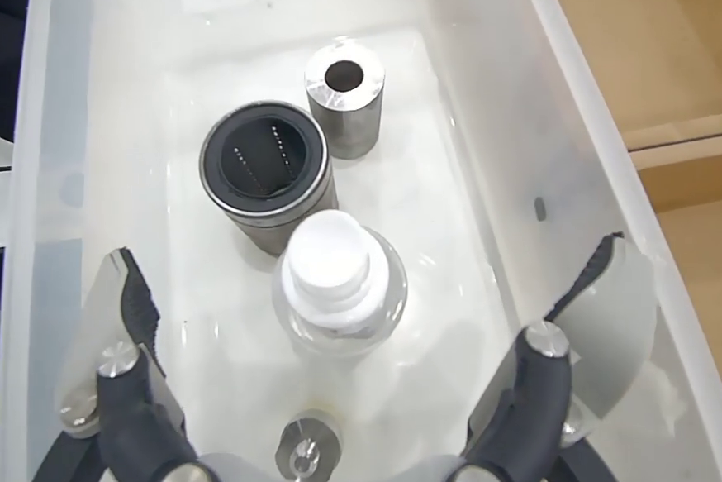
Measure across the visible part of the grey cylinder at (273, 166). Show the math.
Physical size ≈ 4.8 cm
Endpoints: (222, 209), (320, 128)
Size in the image = √((320 − 222)² + (209 − 128)²) = 127 px
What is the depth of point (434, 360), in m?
0.19
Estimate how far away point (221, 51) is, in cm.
24.9
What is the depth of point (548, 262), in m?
0.16
